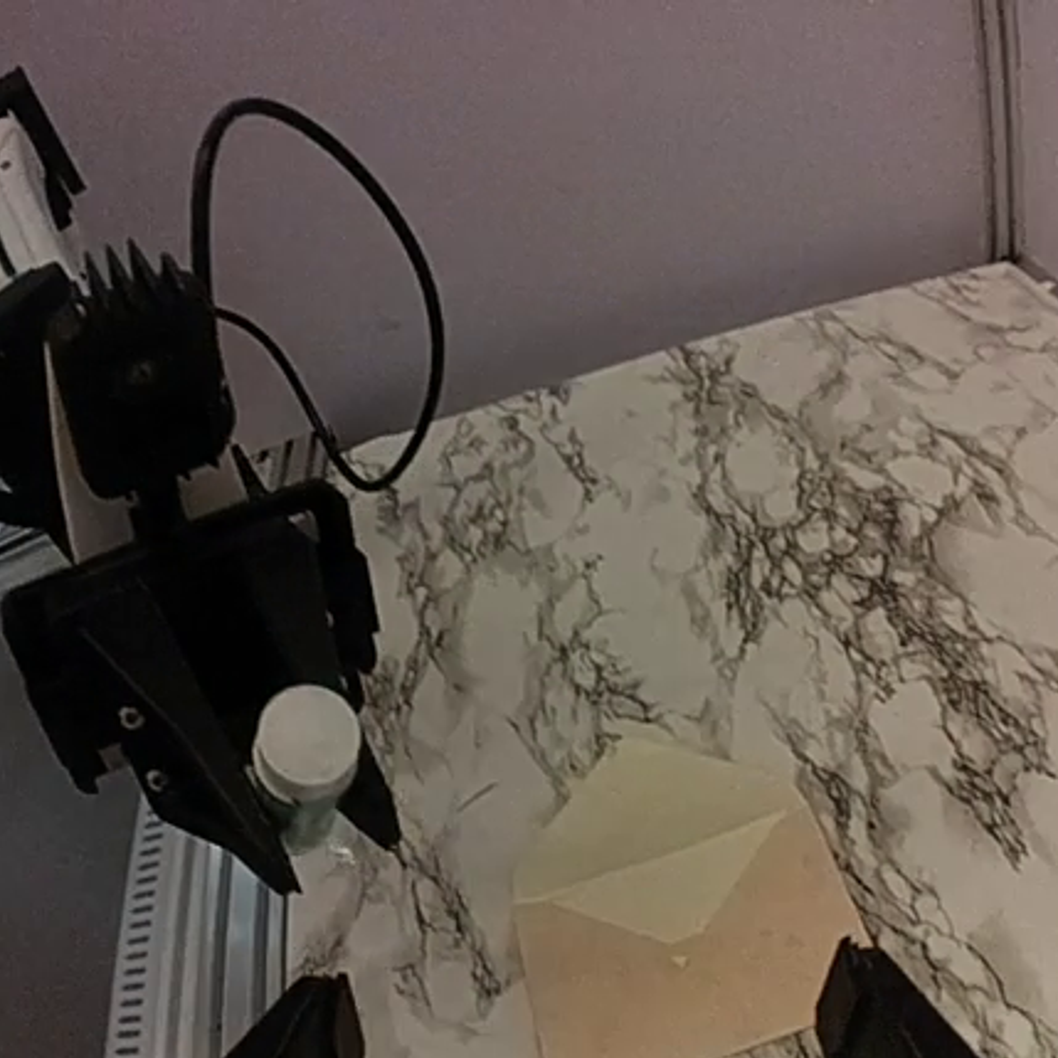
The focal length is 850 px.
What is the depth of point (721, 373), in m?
0.709
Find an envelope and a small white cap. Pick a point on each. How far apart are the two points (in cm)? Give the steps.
Envelope: pixel (684, 906), depth ≈ 39.4 cm
Small white cap: pixel (311, 733), depth ≈ 14.0 cm
Gap across the image ≈ 16.6 cm
Depth gap = 39.4 − 14.0 = 25.4 cm
Distance = √(gap across the image² + depth gap²) = √(16.6² + 25.4²) = 30.3 cm
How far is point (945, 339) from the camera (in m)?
0.664
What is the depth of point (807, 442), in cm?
61.5
